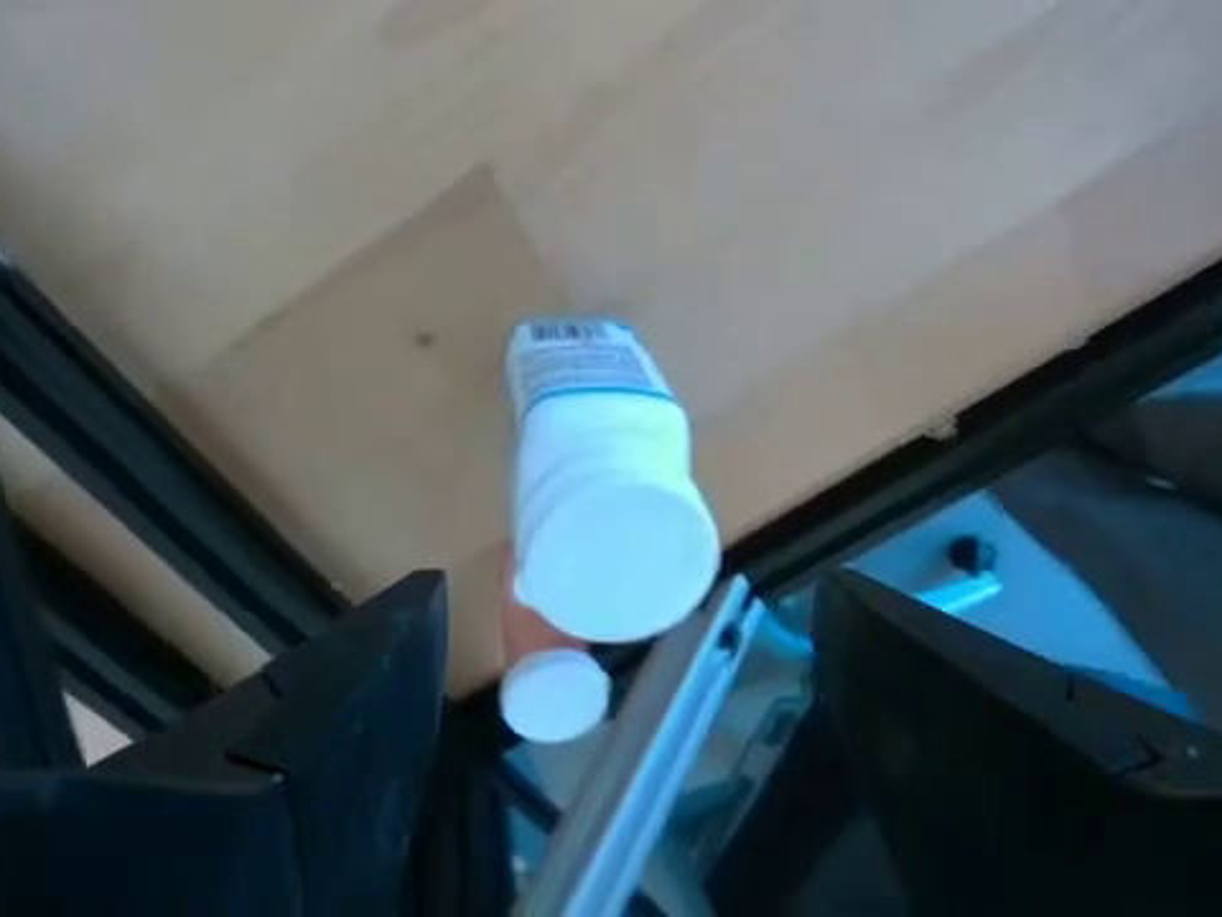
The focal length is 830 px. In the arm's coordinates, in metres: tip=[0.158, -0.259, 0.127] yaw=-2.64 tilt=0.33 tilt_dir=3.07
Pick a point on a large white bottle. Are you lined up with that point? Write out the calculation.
Large white bottle: pixel (599, 485)
Spot straight below the gripper: (443, 299)
Offset right in the image ≈ 0.015 m
Offset up in the image ≈ -0.010 m
Image right, in the arm's axes = (cos(yaw), sin(yaw)) = (cos(-2.64), sin(-2.64)) = (-0.877, -0.481)
Image up, in the arm's axes = (-sin(yaw), cos(yaw)) = (0.481, -0.877)
Move = offset right × image right + offset up × image up = 0.015 × (-0.877, -0.481) + (-0.010) × (0.481, -0.877) = (-0.018, 0.002) m
Goal = tip + move = (0.158, -0.259) + (-0.018, 0.002) = (0.140, -0.257) m
Length of the move = √((-0.018)² + 0.002²) = 0.018 m
Lined up (within 0.02 m)? 0.018 < 0.02, so yes
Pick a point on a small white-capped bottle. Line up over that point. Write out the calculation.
Small white-capped bottle: pixel (553, 694)
Spot straight below the gripper: (443, 299)
Offset right in the image ≈ 0.011 m
Offset up in the image ≈ -0.082 m
Image right, in the arm's axes = (cos(yaw), sin(yaw)) = (cos(-2.64), sin(-2.64)) = (-0.877, -0.481)
Image up, in the arm's axes = (-sin(yaw), cos(yaw)) = (0.481, -0.877)
Move = offset right × image right + offset up × image up = 0.011 × (-0.877, -0.481) + (-0.082) × (0.481, -0.877) = (-0.049, 0.067) m
Goal = tip + move = (0.158, -0.259) + (-0.049, 0.067) = (0.109, -0.192) m
Length of the move = √((-0.049)² + 0.067²) = 0.083 m
Lined up before the move (within 0.02 m)? 0.083 ≥ 0.02, so no
